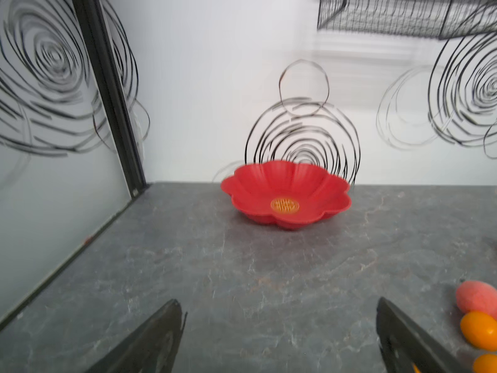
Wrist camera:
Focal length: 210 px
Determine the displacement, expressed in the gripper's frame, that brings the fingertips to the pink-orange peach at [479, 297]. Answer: Right 8.8 inches / down 4.7 inches / forward 3.7 inches.
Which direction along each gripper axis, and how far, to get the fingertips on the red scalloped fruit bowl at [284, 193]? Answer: Right 0.5 inches / down 5.5 inches / forward 14.4 inches.
